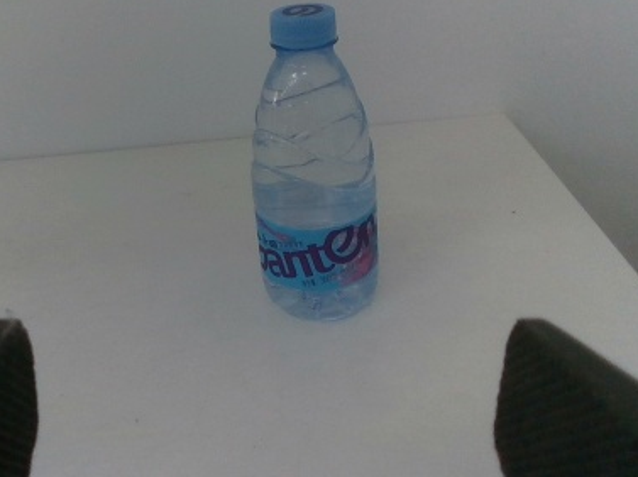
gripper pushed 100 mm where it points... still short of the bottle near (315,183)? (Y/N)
Y
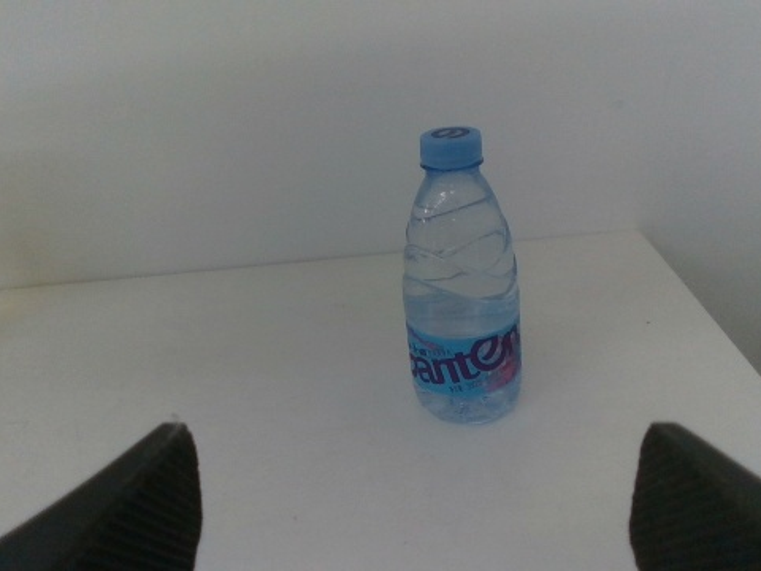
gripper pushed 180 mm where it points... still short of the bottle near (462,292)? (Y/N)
Y
